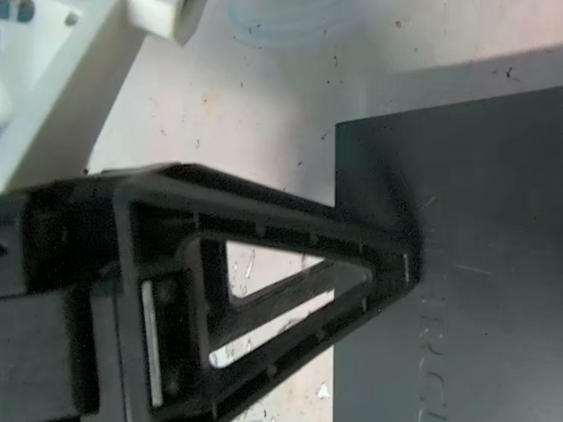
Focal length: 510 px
| point (270,58) or point (458,313) in front | Point (458,313). |
| depth order point (479,407) vs point (354,114) - farther | Point (354,114). |
| point (458,192) depth estimate | 14 cm. |
| depth reading for point (531,303) | 12 cm. |
| point (377,127) camera depth | 17 cm. |
| range point (354,114) to point (270,58) | 8 cm. |
